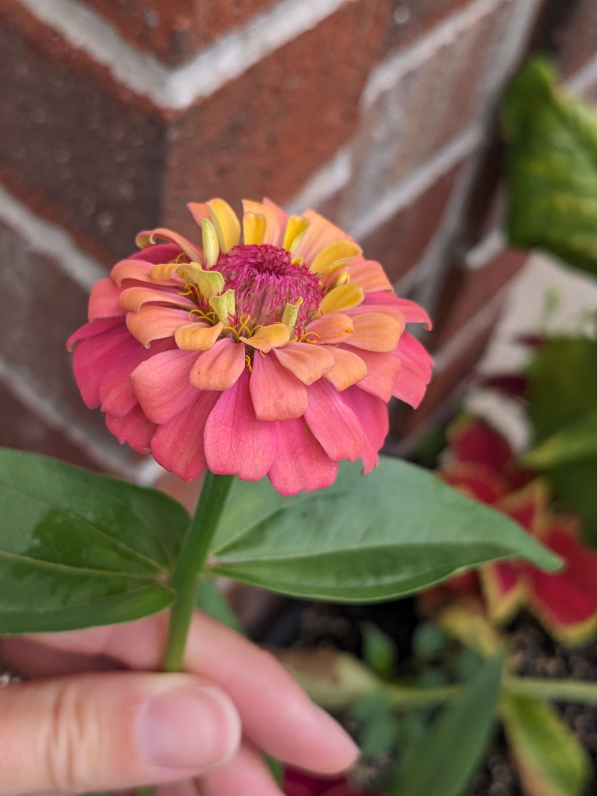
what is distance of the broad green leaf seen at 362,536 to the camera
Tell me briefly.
Depth: 20.6 centimeters.
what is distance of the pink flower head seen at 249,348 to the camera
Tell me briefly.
Depth: 17.2 centimeters.
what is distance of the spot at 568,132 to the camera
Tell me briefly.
Depth: 30.6 centimeters.
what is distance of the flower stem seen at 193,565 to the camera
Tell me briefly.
Depth: 19.0 centimeters.
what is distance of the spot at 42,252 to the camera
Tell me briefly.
Depth: 24.5 centimeters.
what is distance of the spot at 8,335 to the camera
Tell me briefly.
Depth: 26.9 centimeters.
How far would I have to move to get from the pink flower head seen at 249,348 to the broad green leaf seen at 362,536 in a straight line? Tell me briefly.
Close to 5.2 centimeters.
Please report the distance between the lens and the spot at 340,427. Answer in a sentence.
The depth is 16.6 centimeters.
